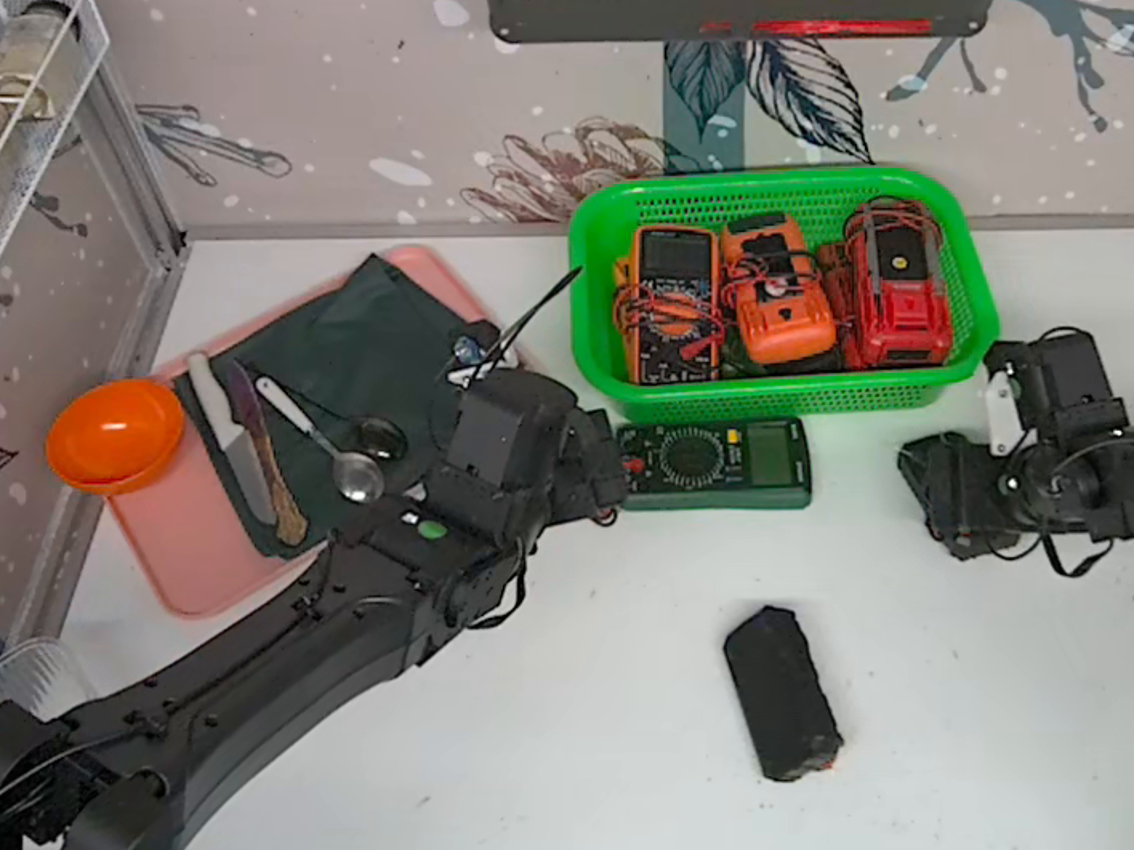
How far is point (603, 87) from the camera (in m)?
1.15
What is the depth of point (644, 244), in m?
1.08
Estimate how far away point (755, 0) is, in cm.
89.8
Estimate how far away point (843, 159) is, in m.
1.23
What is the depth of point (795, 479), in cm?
100.7
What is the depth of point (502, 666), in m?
0.92
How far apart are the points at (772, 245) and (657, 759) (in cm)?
47.2
